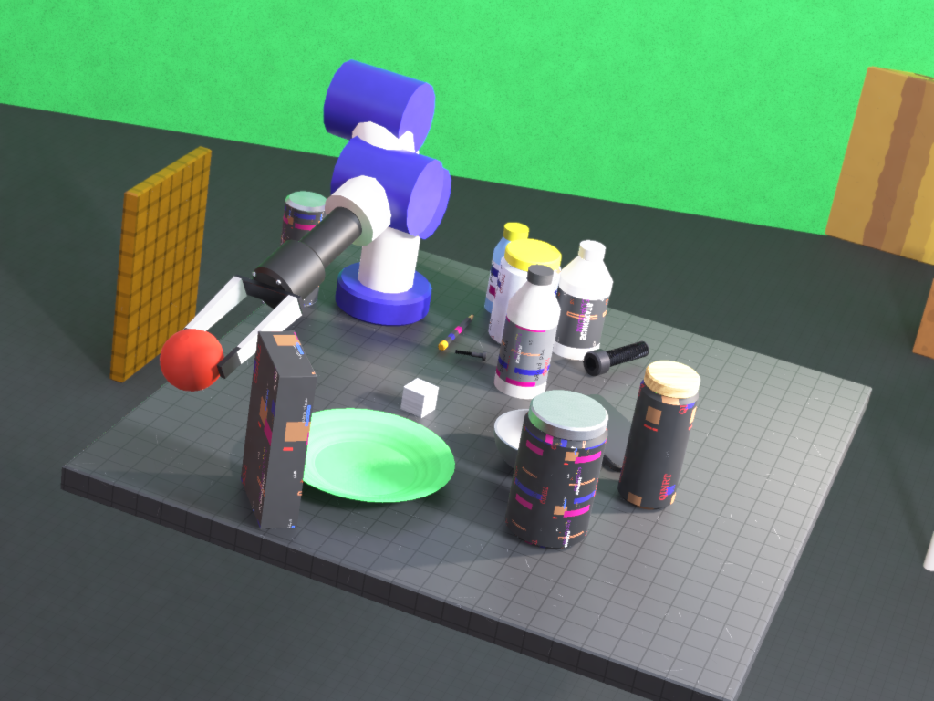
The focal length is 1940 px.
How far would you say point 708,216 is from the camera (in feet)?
17.318

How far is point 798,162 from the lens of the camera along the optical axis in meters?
5.199

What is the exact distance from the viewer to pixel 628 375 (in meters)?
2.330

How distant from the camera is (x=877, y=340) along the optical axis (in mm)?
4740

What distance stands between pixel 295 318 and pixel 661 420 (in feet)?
1.296

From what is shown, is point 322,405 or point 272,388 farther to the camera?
point 322,405

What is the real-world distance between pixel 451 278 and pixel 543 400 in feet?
1.903

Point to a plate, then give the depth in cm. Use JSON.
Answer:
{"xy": [375, 456], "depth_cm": 206.4}

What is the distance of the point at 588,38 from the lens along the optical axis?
5069 millimetres

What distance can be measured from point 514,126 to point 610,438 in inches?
121.99

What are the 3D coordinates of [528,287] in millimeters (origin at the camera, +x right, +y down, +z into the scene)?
(70, -71, 2194)

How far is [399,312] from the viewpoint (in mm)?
2338

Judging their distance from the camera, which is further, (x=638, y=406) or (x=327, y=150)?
(x=327, y=150)

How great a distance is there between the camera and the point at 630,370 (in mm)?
2343

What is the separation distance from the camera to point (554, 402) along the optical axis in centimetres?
193.9

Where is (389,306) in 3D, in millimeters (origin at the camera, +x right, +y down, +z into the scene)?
(-94, -53, 2330)

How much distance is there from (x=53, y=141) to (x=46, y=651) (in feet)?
7.104

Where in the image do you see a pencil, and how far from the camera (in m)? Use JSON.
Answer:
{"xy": [455, 333], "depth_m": 2.340}

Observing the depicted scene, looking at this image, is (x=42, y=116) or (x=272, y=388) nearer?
(x=272, y=388)
